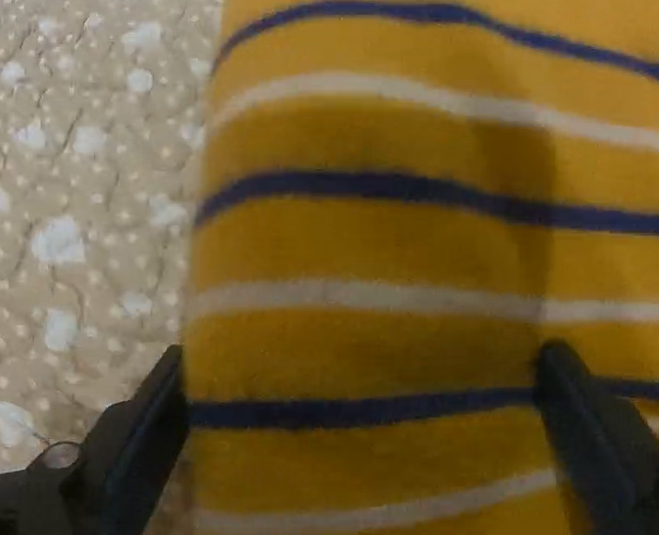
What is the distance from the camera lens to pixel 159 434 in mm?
89

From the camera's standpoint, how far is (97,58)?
6.24 inches

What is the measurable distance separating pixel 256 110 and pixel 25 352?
3.57 inches

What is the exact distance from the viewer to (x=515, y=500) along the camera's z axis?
84 mm

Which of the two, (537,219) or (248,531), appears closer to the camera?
(248,531)

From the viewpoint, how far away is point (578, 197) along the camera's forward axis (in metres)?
0.109

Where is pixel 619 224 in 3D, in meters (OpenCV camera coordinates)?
(0.073, -0.009, 0.111)

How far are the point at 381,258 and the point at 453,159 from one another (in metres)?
0.026

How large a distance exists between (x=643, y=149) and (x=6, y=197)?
190 millimetres

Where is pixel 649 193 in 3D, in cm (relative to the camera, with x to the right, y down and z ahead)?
(8.6, -1.8, 11.3)

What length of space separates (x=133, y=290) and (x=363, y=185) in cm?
7.5

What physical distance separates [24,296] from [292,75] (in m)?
0.097

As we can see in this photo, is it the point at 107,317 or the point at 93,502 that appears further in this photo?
the point at 107,317

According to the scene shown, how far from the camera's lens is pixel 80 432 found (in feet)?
0.364

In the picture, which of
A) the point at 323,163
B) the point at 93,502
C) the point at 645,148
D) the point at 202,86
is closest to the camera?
the point at 93,502

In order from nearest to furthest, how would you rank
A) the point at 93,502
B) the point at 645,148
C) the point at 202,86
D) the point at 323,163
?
the point at 93,502
the point at 323,163
the point at 645,148
the point at 202,86

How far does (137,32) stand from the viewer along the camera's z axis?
166mm

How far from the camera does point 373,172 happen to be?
89mm

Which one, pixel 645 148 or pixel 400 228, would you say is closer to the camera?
pixel 400 228

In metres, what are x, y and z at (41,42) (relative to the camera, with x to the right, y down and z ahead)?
(-0.116, -0.084, 0.159)

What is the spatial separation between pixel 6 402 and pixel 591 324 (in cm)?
15.0

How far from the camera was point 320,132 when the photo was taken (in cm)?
8.9

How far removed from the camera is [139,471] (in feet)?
0.264
